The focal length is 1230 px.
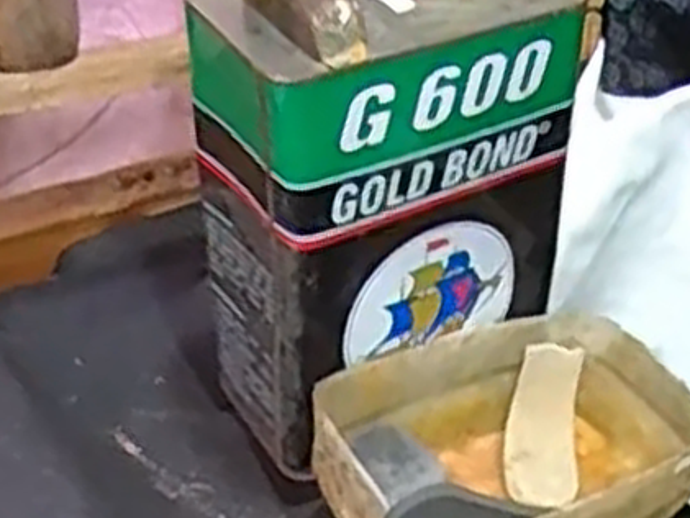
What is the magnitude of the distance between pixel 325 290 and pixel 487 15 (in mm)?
145

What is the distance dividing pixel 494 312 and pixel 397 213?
10.6 cm

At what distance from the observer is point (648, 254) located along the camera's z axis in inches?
33.09

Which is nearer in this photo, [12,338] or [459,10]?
[459,10]

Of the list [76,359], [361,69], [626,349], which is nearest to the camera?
[361,69]

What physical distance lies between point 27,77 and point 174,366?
207 mm

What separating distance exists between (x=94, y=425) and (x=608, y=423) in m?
0.290

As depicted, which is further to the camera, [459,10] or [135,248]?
[135,248]

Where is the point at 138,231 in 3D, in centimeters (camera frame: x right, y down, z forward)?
(-13.8, -1.8, 82.7)

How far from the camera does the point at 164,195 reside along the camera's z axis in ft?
2.796

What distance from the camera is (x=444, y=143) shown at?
55.9cm

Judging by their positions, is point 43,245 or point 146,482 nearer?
point 146,482

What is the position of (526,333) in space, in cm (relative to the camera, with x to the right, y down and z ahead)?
(9.7, 4.0, 65.2)

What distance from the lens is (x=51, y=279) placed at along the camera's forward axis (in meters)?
0.791

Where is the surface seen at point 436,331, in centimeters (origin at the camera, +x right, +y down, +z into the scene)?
(4.7, 3.7, 62.6)

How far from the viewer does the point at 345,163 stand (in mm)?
535

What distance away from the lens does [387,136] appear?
54.0cm

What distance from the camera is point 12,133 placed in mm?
1181

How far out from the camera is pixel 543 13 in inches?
21.99

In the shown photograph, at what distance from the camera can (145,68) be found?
2.194 feet

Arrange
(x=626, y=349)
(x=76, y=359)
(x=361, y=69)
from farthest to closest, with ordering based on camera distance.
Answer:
1. (x=76, y=359)
2. (x=626, y=349)
3. (x=361, y=69)

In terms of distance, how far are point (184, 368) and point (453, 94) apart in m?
0.292

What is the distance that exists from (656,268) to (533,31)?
33.3 cm
